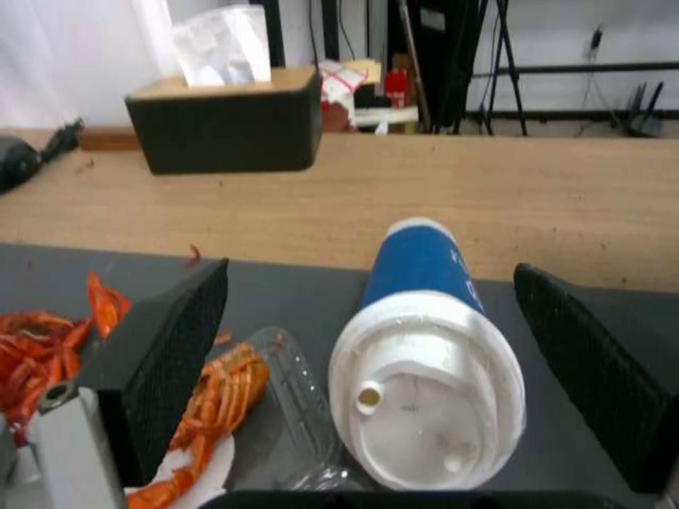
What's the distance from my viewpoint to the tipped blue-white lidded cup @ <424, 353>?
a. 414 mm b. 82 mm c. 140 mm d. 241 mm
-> c
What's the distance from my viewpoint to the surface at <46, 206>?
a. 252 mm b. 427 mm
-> b
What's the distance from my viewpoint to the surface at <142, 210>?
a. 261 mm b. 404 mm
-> b
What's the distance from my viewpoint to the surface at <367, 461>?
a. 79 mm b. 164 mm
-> b
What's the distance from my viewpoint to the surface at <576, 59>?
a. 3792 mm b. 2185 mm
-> b
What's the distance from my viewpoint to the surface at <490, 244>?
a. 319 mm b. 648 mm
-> a
